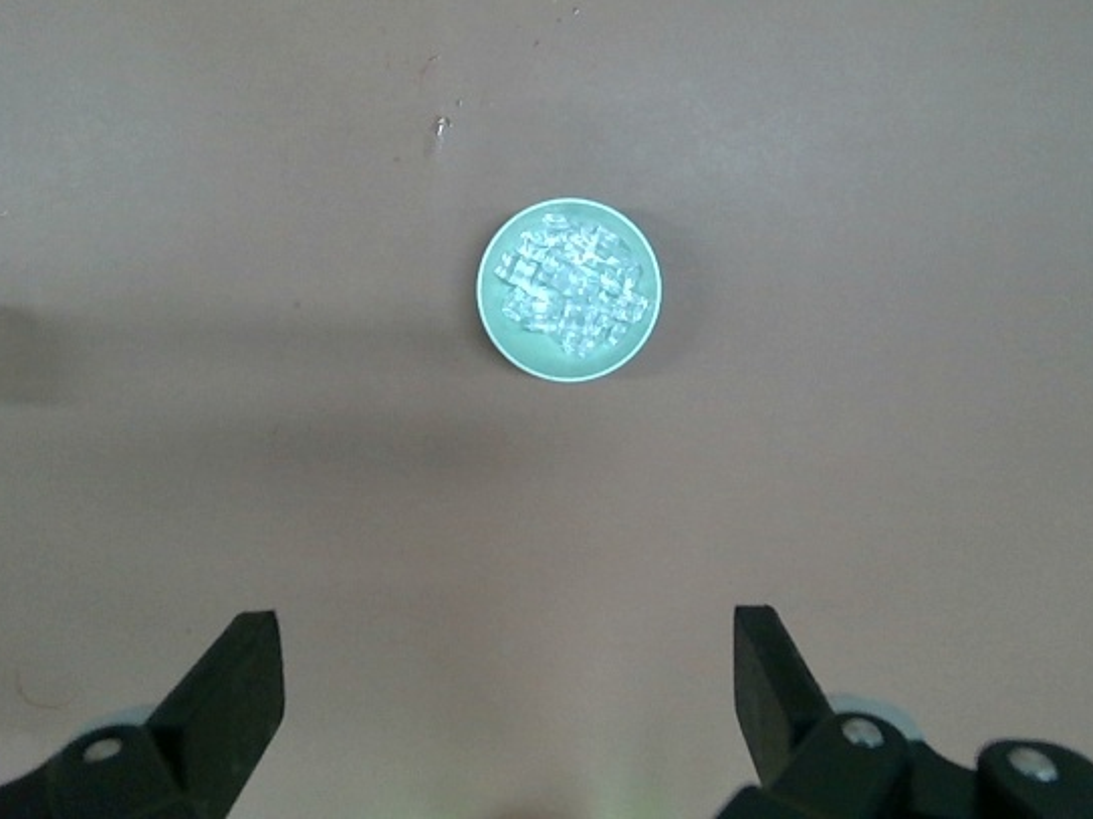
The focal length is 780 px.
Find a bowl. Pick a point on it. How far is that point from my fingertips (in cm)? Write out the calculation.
Where the fingertips would meet: pixel (507, 622), depth ≈ 16.4 cm
Bowl: pixel (571, 289), depth ≈ 60.0 cm
Ahead = object depth − fingertip depth = 60.0 − 16.4 = 43.6 cm
Right of the fingertips ≈ 2.0 cm
Down from the fingertips ≈ -9.7 cm
Total distance = √(ahead² + right² + down²) = √(43.6² + 2.0² + (-9.7)²) = 44.7 cm
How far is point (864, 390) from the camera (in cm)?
63.1
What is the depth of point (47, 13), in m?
0.60
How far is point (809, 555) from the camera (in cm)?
65.5
